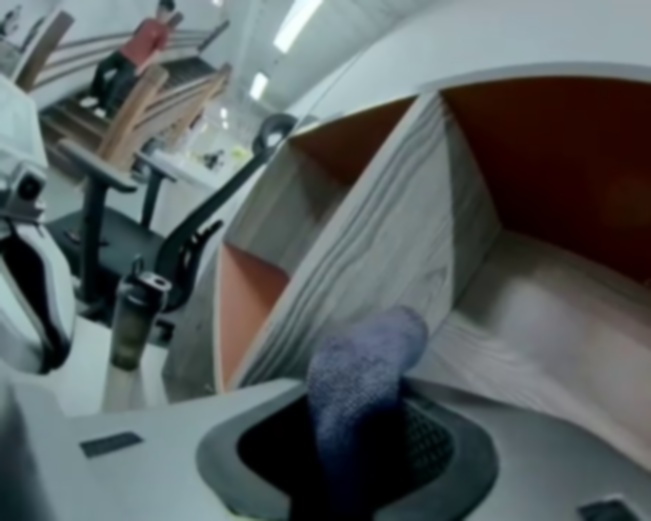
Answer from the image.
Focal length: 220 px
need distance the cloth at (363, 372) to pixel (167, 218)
124.6 centimetres
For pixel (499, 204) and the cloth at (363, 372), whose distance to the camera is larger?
pixel (499, 204)
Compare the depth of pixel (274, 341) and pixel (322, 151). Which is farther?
pixel (322, 151)
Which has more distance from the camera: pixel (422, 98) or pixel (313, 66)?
pixel (313, 66)
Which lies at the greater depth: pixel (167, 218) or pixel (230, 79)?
pixel (230, 79)
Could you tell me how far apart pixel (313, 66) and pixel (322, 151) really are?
256.8 centimetres
